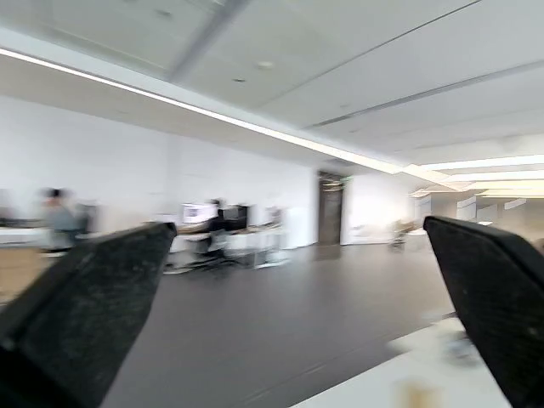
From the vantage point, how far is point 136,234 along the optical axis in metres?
0.074

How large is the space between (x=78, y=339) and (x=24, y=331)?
11 mm

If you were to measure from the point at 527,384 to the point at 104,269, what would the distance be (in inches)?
3.97

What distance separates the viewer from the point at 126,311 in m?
0.065

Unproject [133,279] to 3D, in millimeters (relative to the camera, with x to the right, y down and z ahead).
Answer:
(-41, 17, 69)

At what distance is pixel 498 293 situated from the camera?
0.063 metres

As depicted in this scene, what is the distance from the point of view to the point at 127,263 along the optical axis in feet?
0.221

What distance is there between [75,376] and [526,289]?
0.098 meters

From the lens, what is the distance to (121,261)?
0.065 m

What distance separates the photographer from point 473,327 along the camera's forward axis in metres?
0.073

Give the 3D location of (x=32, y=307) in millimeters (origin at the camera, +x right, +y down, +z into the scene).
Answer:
(-46, 16, 46)

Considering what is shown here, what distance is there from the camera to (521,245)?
0.063m

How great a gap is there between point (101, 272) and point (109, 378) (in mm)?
27

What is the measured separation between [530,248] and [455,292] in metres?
0.026

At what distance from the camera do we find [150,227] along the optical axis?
8.3cm

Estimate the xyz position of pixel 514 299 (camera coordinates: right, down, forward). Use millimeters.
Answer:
(53, 19, 59)

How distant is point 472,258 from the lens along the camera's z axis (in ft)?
0.236
